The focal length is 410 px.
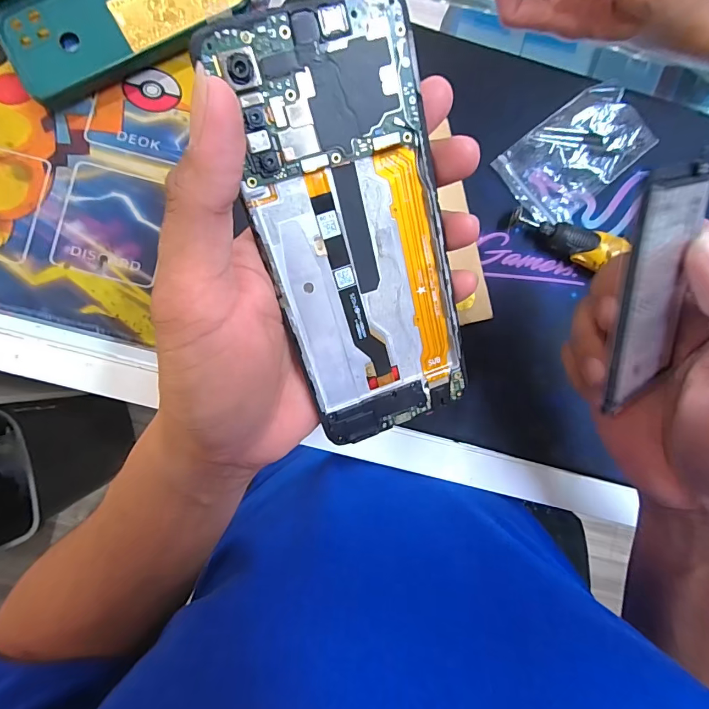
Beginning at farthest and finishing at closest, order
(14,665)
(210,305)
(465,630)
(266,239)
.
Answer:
(14,665), (465,630), (266,239), (210,305)

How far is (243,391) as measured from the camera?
147 mm

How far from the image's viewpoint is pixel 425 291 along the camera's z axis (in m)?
0.179

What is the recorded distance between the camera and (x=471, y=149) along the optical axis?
15.4 cm

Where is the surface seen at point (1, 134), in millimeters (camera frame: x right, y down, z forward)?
(-251, -156, 289)

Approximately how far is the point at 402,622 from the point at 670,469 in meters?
0.148

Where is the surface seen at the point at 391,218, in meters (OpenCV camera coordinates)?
(0.015, -0.055, 0.164)

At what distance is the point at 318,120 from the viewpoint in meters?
0.140

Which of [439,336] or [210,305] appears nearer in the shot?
[210,305]

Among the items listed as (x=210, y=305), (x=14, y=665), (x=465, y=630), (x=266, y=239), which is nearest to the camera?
(x=210, y=305)

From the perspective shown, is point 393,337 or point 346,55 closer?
point 346,55

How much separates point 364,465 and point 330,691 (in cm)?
15.8

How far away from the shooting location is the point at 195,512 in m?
0.197

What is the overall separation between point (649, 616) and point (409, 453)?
0.578 ft

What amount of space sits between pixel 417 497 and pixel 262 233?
0.195 metres

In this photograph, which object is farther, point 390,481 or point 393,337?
point 390,481

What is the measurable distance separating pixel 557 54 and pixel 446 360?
1.605 ft

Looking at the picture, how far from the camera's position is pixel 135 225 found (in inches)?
11.52

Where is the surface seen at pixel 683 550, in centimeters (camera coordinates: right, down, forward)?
(17.4, 10.4, 21.5)

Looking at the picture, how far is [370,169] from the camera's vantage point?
154 mm

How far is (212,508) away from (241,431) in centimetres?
6.5

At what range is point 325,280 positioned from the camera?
166mm

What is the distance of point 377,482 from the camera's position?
0.276m
